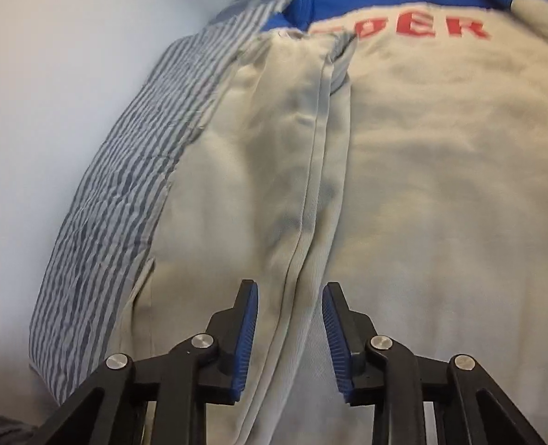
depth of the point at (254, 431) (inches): 4.8
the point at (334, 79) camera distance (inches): 7.4
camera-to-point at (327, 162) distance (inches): 6.8
